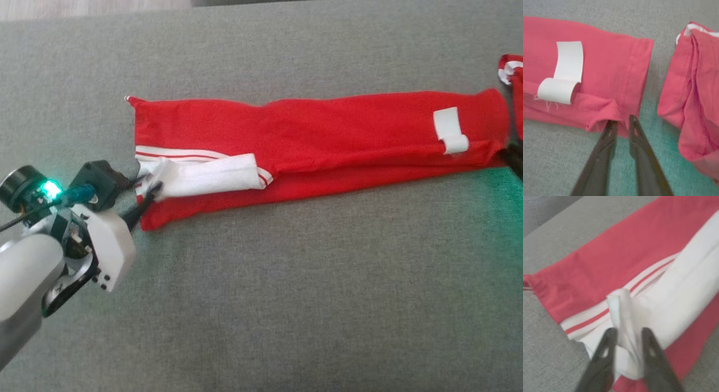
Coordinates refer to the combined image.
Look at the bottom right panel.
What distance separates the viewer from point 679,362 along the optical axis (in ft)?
0.413

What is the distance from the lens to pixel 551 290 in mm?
148

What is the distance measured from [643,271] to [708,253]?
0.161 ft

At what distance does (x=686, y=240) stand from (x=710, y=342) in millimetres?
87

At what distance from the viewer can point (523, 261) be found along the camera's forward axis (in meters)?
0.248

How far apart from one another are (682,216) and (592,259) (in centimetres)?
9.1

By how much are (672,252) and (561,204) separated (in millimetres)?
350

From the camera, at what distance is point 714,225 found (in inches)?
5.42

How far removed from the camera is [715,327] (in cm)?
14.5

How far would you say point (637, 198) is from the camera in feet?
0.855

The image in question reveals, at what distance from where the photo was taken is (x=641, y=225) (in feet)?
0.595

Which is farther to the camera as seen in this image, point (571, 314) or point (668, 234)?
point (668, 234)

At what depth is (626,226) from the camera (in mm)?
187

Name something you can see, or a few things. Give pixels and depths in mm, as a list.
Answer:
- white panel (710, 258): 131 mm

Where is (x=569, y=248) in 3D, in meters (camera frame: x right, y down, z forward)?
(-0.059, -0.052, 0.233)

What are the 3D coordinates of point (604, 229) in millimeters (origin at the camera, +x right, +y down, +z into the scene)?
(-19, -75, 237)

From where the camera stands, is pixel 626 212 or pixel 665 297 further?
pixel 626 212

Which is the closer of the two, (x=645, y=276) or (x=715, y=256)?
(x=715, y=256)
